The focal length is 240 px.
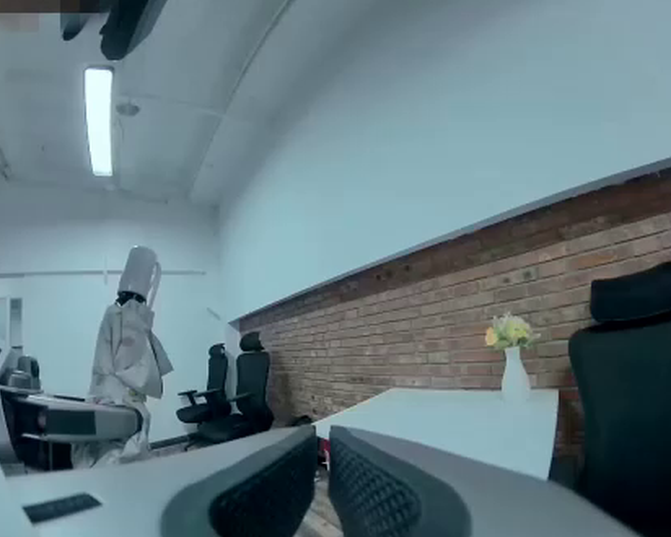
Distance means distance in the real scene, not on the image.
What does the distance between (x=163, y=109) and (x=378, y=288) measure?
2.47 metres

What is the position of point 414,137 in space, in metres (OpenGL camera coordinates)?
(0.377, 0.633, -1.119)

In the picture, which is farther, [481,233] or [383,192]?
[383,192]

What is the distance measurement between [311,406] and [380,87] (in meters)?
2.26

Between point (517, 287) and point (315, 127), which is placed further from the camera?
point (315, 127)

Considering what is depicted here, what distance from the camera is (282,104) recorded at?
6.941 feet

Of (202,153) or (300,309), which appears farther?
(202,153)

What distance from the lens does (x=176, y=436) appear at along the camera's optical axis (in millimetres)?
2177

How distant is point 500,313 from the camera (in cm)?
91.2

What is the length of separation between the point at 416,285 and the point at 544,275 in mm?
586

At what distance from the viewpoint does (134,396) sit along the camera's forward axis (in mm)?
170

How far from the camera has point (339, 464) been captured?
0.269 feet

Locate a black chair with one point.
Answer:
(652,379)

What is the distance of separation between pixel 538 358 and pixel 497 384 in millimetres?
203

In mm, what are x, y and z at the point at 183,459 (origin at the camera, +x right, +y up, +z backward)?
(-52, -64, -59)

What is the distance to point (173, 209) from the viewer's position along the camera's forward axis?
302.5cm

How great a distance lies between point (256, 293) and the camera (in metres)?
2.29

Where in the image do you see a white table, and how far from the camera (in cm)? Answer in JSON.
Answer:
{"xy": [447, 419], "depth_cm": 72.1}

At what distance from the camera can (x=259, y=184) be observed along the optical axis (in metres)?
2.35
